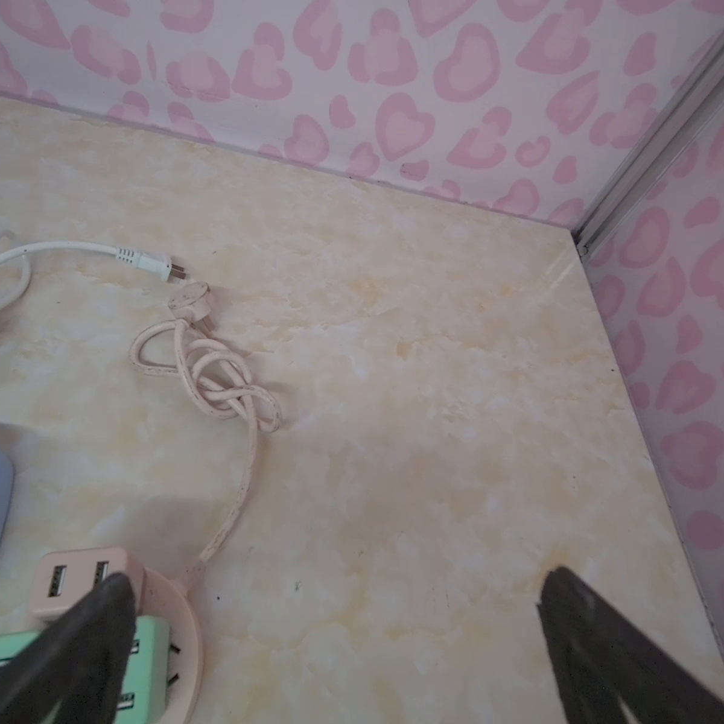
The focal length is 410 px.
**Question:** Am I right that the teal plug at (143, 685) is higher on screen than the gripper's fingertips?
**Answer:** No.

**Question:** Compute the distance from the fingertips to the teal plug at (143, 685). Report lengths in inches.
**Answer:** It's 5.5 in.

